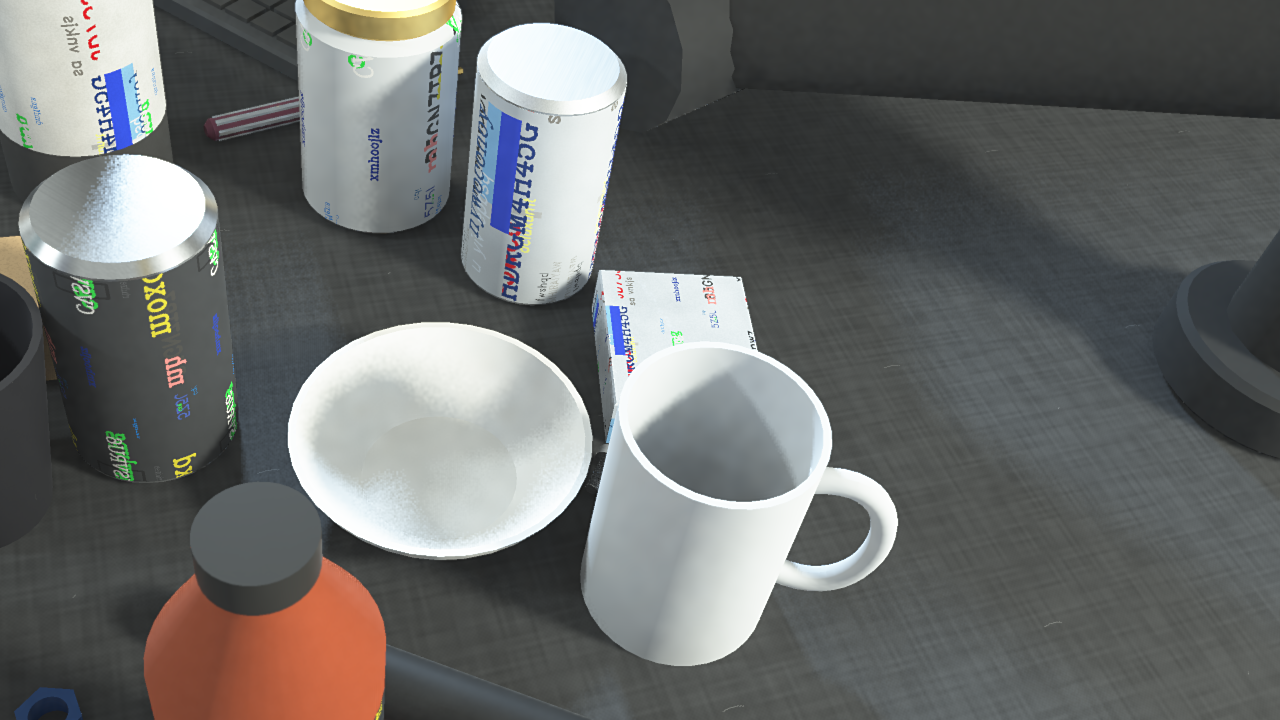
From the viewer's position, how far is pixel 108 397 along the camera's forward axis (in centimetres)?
47.0

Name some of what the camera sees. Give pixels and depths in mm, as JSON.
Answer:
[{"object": "bowl", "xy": [440, 440], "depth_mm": 548}, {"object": "mug", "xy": [702, 550], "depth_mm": 439}]

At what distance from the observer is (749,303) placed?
64.6 centimetres

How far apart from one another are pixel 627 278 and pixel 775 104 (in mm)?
224

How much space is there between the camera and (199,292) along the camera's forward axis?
17.92 inches

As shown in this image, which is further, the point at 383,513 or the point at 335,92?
the point at 335,92

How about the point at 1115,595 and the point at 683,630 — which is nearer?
the point at 683,630

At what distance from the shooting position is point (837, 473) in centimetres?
45.7

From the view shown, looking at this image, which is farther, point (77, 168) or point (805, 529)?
point (805, 529)

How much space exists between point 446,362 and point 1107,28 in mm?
314

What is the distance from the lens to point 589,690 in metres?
0.483

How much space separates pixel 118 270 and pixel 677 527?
0.686 ft

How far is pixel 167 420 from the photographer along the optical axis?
486 mm

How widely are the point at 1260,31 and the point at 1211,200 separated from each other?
0.969 feet

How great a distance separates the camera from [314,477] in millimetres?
499

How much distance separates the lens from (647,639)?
486mm

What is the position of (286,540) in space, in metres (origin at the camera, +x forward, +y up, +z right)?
(0.300, -0.043, -0.084)

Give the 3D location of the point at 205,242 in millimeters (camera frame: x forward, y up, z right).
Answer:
(446, 42, -154)
